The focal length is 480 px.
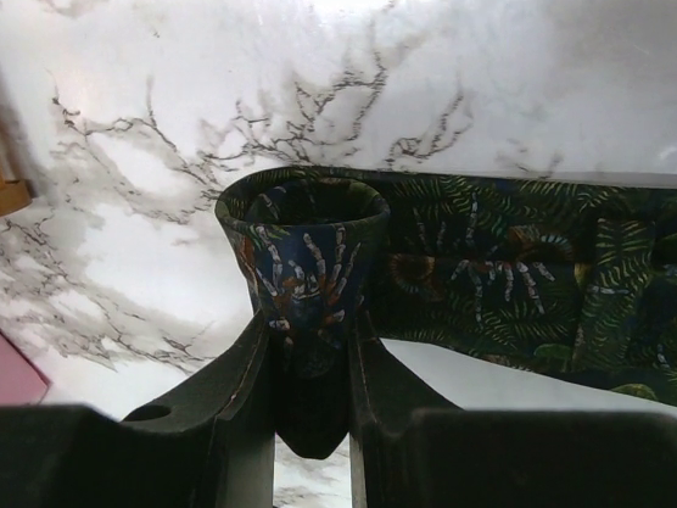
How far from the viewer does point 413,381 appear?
0.090 metres

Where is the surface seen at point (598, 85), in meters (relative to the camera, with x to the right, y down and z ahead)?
(0.066, -0.043, 0.121)

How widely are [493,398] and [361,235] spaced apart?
0.327ft

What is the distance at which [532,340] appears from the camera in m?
0.141

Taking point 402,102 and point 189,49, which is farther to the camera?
point 189,49

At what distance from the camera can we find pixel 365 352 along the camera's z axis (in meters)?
0.106

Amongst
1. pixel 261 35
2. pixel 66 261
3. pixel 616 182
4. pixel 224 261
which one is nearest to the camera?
pixel 616 182

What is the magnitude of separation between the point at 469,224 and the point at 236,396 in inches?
3.58

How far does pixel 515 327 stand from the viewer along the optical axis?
14.2 cm

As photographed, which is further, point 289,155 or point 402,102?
point 289,155

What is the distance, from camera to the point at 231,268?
0.201 m

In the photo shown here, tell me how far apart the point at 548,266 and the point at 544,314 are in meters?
0.015

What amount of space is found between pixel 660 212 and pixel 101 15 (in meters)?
0.193

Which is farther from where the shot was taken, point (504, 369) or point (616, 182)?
point (504, 369)

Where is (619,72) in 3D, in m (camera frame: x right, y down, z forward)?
(0.070, -0.045, 0.118)

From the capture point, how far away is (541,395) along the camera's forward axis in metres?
0.165

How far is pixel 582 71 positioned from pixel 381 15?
0.056 meters

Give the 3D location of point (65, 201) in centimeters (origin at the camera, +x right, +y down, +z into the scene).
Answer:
(-13.2, -2.5, 22.7)

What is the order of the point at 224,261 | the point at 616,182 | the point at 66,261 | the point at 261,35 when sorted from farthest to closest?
the point at 66,261 > the point at 224,261 > the point at 261,35 > the point at 616,182

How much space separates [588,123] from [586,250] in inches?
1.34

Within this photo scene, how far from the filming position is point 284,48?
0.151 m

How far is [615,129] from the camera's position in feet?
0.406

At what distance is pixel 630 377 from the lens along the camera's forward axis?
0.133 metres
